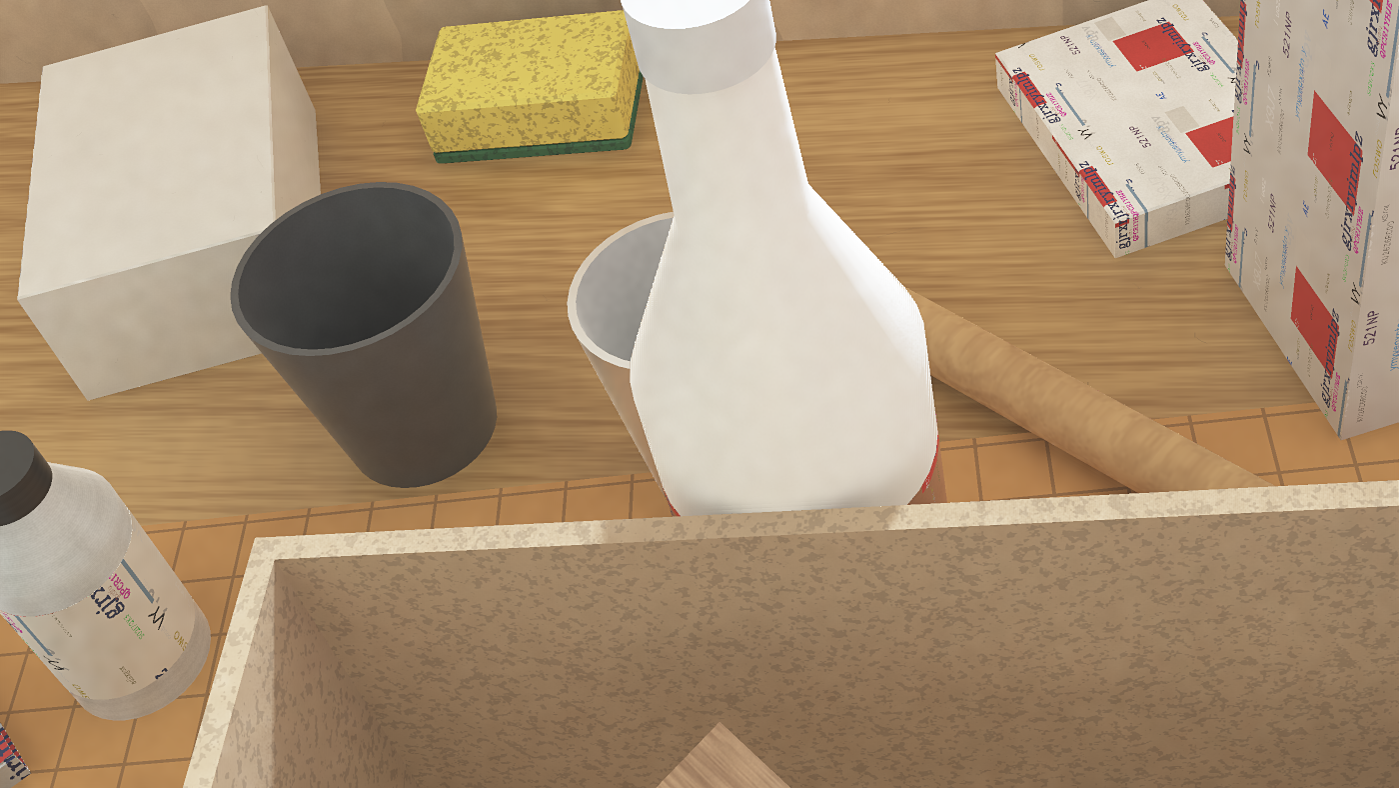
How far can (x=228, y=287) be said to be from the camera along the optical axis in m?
0.719

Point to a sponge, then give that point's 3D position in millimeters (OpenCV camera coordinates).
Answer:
(531, 88), at (-75, -136, 779)

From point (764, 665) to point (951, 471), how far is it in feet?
0.623

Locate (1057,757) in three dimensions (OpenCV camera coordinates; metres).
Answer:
(0.103, 0.104, 0.500)

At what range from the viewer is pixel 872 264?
423mm

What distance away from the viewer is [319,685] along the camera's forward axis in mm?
473

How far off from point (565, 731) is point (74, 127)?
41.3cm

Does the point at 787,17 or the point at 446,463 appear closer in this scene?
the point at 446,463

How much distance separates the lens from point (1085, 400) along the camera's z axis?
619 mm

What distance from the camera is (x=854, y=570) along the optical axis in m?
0.435

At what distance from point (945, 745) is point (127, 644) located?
0.293 m

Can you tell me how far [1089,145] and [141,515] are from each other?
411mm

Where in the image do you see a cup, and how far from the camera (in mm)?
(358, 290), 689 mm

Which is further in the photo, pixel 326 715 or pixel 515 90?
pixel 515 90

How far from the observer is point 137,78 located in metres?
0.786

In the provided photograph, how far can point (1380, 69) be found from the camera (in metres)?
0.501

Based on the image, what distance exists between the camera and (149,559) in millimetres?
612

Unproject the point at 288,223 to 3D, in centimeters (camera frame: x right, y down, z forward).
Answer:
(-15.5, -6.4, 65.9)

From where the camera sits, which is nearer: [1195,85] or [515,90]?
[1195,85]
